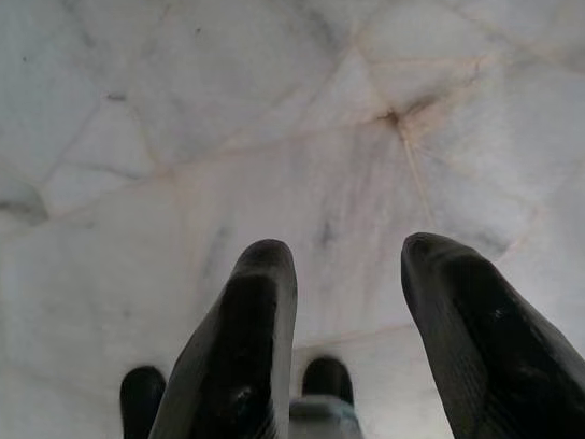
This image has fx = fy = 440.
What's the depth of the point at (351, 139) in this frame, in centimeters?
69.8 centimeters.
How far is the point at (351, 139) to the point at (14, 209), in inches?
22.4 inches.
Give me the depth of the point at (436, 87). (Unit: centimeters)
69.9 centimeters.
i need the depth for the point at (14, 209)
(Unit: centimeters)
74.5 centimeters.
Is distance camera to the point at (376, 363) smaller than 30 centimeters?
No.
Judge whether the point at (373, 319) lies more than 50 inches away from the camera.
No.
